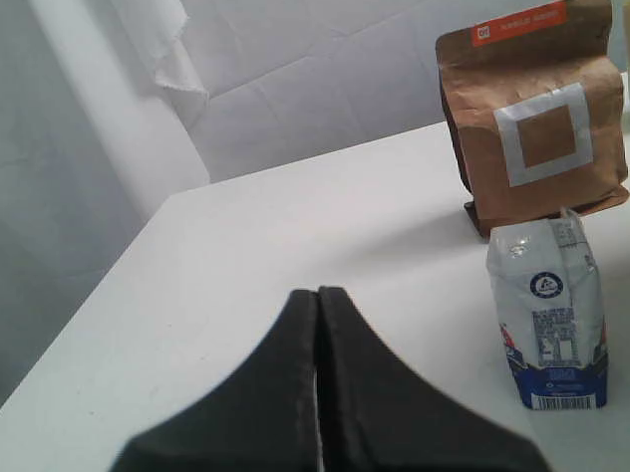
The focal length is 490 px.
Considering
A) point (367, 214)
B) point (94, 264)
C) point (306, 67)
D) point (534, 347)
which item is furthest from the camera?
point (94, 264)

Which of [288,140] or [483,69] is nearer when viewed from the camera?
[483,69]

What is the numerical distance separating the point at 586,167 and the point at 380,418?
1.254ft

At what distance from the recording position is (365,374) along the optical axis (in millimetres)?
78

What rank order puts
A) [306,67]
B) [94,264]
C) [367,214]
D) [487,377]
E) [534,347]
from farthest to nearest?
1. [94,264]
2. [306,67]
3. [367,214]
4. [487,377]
5. [534,347]

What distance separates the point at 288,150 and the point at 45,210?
43.8 cm

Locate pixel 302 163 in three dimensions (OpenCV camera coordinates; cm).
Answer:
(-1.8, -10.5, 70.6)

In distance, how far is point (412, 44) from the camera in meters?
0.728

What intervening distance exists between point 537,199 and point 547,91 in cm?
8.8

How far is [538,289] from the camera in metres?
0.251

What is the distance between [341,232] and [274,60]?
0.373 m

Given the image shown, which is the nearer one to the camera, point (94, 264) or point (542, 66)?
point (542, 66)

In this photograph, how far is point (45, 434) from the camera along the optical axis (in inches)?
16.80

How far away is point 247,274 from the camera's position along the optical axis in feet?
1.687

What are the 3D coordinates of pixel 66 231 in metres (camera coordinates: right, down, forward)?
(-0.446, -0.009, 0.886)

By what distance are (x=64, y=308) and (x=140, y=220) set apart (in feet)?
1.062

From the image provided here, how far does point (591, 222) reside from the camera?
1.308ft

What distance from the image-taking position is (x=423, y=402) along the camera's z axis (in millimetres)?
70

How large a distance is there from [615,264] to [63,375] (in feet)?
1.603

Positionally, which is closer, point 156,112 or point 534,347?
point 534,347

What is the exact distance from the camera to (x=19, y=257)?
920mm

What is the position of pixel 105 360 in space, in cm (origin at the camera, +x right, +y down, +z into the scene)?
(-20.1, 11.9, 48.0)

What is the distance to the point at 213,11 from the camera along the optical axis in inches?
28.06
